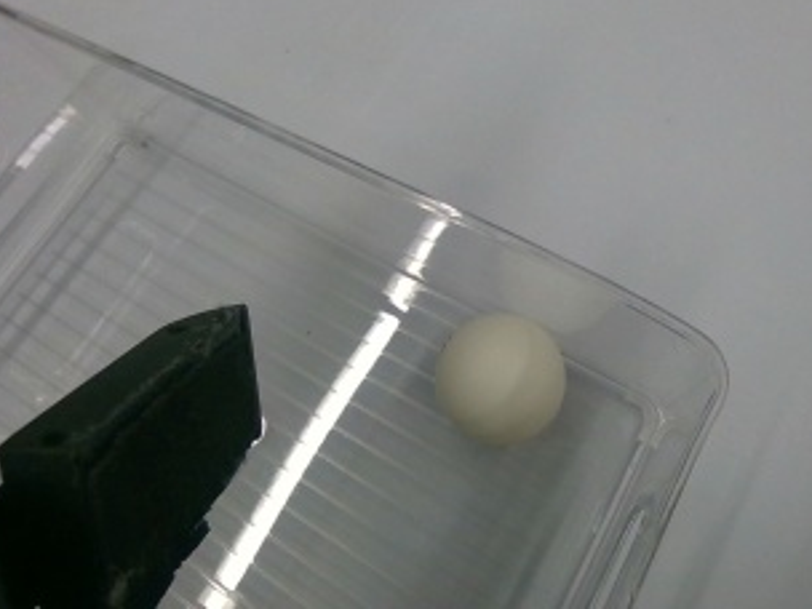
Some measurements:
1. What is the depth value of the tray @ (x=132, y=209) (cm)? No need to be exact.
Close to 25 centimetres.
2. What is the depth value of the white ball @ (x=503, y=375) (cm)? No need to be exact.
Close to 17 centimetres.
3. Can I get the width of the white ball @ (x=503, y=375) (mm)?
Best guess: 39 millimetres.
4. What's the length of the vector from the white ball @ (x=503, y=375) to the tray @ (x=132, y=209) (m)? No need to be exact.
The distance is about 0.19 metres.
